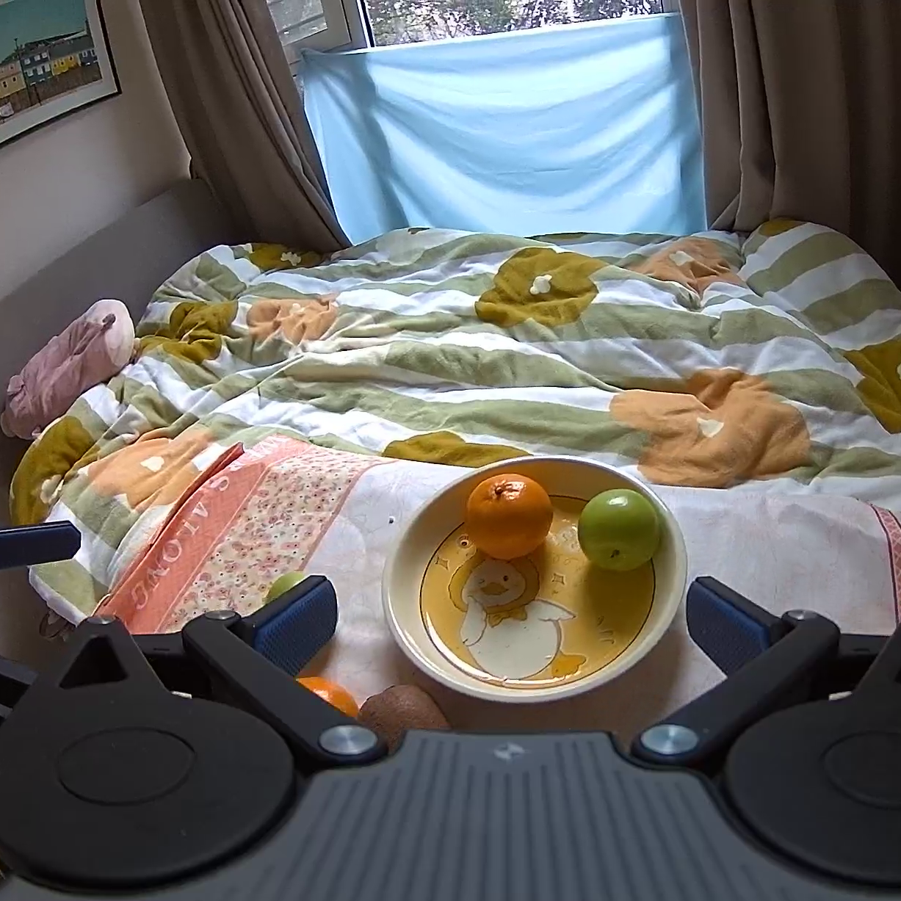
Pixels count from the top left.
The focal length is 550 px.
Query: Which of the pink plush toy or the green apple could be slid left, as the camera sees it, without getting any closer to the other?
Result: the pink plush toy
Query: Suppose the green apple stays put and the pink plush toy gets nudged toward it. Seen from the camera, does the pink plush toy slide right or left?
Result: right
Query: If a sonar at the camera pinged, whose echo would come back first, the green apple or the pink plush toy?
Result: the green apple
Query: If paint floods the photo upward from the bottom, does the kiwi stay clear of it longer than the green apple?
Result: no
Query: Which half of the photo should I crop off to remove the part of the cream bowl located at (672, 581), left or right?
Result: right
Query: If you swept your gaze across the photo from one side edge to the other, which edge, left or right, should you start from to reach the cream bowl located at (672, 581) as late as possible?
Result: left
